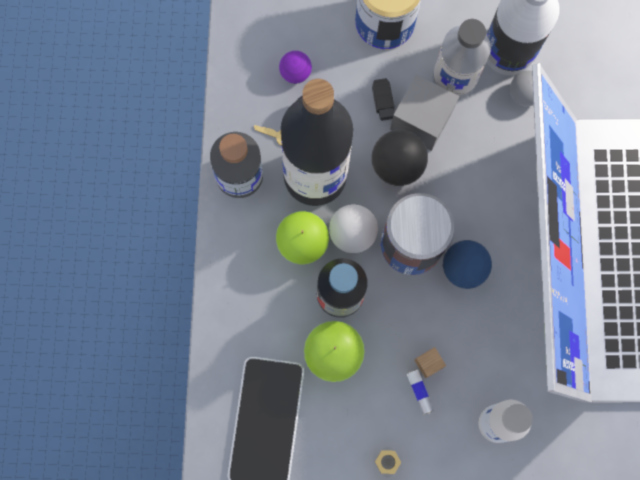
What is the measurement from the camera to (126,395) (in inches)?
78.02

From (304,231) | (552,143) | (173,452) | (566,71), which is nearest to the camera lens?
(552,143)

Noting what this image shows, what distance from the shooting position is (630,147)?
1374 millimetres

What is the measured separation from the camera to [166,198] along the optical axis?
205.3 centimetres

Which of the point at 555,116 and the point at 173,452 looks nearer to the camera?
the point at 555,116

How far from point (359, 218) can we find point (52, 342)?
2.901ft

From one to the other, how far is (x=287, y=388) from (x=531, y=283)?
313 mm

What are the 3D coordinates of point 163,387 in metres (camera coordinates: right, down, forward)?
(-0.272, 0.256, 1.985)

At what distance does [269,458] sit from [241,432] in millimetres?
43

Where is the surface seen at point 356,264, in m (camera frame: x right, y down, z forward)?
(0.040, 0.027, 1.265)

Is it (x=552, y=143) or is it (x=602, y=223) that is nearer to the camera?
(x=552, y=143)

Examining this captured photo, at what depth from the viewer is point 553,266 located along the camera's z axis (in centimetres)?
116.8

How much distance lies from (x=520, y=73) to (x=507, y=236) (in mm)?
196

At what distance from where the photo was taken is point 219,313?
1339mm

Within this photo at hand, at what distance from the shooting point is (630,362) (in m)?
1.321

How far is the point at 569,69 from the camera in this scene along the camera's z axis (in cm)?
140.5

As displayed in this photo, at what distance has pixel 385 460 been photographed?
4.290 ft
